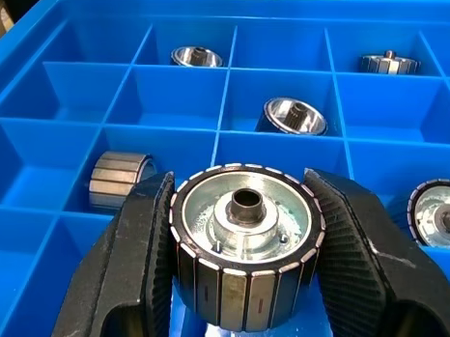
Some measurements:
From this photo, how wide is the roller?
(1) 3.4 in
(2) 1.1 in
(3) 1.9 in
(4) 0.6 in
2

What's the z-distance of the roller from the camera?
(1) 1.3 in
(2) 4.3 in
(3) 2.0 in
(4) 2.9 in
4

